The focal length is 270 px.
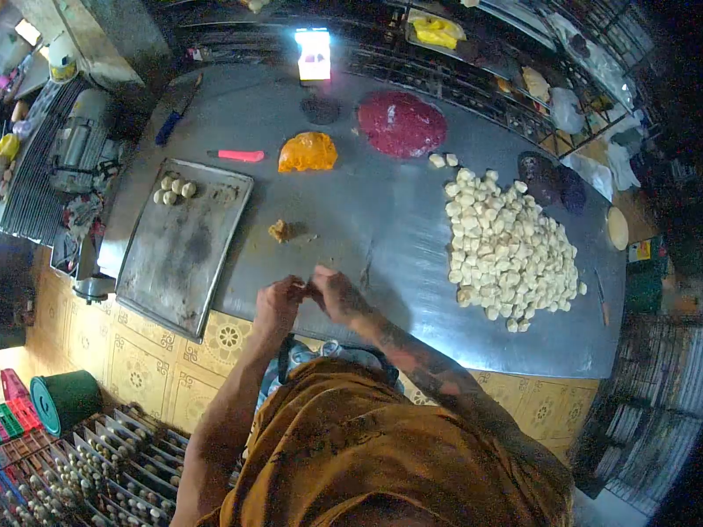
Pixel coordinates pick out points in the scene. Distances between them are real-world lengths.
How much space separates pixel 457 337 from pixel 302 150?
0.62m

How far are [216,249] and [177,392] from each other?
1.20 metres

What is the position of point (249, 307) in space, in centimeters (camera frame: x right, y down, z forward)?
(-24.7, 10.8, 61.7)

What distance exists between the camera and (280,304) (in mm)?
450

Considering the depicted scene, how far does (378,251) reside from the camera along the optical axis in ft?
2.17

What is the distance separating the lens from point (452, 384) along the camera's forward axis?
16.11 inches

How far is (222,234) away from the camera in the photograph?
0.62 meters

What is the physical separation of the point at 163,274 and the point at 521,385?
1927mm

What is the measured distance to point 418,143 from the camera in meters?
0.66

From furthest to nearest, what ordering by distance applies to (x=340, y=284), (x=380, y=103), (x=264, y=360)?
(x=380, y=103), (x=340, y=284), (x=264, y=360)

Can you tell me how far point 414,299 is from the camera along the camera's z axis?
0.66 m

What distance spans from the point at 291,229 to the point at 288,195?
0.09 meters

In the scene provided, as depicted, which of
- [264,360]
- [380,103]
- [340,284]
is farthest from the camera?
[380,103]

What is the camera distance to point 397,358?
1.470 ft

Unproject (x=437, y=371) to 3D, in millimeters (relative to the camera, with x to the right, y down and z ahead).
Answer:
(152, 183, 423)

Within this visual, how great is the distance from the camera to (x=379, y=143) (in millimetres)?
661

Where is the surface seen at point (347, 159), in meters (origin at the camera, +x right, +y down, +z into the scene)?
(-0.007, -0.274, 0.675)

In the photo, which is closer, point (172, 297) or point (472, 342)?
point (172, 297)

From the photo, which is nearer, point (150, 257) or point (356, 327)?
point (356, 327)

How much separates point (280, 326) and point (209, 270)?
11.38 inches

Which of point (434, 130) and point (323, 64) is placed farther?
point (434, 130)

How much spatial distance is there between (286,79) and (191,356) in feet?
4.71

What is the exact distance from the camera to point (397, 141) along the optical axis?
0.65 meters
